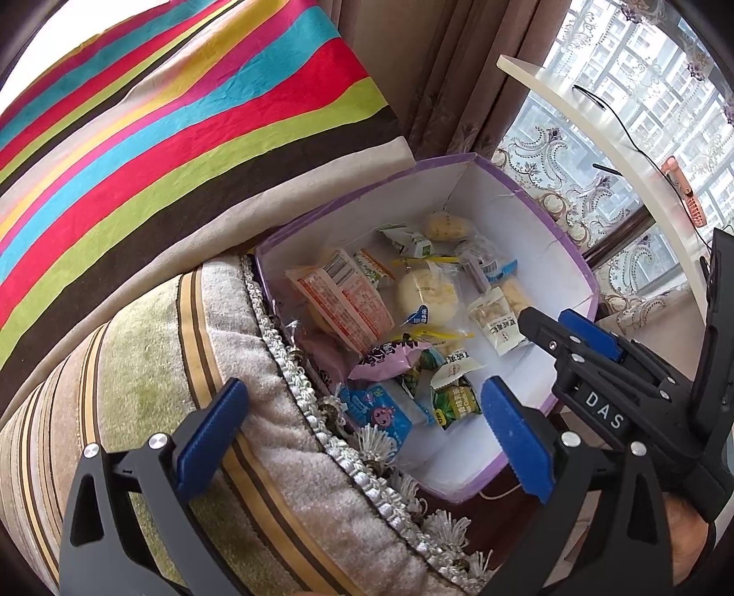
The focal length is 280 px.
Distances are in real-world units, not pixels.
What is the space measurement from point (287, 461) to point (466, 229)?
35.2 centimetres

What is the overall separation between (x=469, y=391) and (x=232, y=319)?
0.243 meters

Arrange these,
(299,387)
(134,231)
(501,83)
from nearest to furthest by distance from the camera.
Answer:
(299,387) < (134,231) < (501,83)

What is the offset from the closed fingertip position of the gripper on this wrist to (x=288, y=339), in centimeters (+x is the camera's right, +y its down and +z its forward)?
(-4.4, -1.3, 2.7)

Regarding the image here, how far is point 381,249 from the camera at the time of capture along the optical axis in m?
0.343

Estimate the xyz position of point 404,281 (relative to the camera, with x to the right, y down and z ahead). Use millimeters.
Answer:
(42, -22, 305)

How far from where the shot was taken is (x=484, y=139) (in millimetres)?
643

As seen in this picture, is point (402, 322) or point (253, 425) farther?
point (402, 322)

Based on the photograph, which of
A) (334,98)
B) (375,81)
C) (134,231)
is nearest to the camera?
(134,231)

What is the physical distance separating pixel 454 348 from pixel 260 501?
9.99 inches

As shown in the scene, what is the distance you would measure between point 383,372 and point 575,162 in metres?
1.013

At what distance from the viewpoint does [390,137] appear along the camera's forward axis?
0.240 meters

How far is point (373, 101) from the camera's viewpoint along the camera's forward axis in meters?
0.244

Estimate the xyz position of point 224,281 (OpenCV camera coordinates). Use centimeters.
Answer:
(-8.7, -1.3, 15.8)

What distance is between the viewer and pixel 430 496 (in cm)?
14.9

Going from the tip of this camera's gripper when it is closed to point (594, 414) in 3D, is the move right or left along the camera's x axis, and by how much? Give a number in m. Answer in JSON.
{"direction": "right", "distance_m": 0.092}

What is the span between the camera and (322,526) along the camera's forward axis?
7.7cm

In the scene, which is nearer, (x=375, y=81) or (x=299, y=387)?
(x=299, y=387)

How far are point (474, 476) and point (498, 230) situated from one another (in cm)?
31.0

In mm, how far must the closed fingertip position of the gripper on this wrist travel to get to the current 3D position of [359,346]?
126

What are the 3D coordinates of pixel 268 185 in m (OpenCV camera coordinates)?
(-0.075, -0.089, 0.195)

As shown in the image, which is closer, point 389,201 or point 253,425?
point 253,425

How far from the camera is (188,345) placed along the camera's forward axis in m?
0.110

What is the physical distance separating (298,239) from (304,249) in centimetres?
1.8

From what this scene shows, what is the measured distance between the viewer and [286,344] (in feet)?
0.502

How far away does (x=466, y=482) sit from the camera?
0.552ft

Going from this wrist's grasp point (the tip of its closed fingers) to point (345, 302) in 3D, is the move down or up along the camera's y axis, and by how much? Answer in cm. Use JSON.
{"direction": "up", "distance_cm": 3.5}
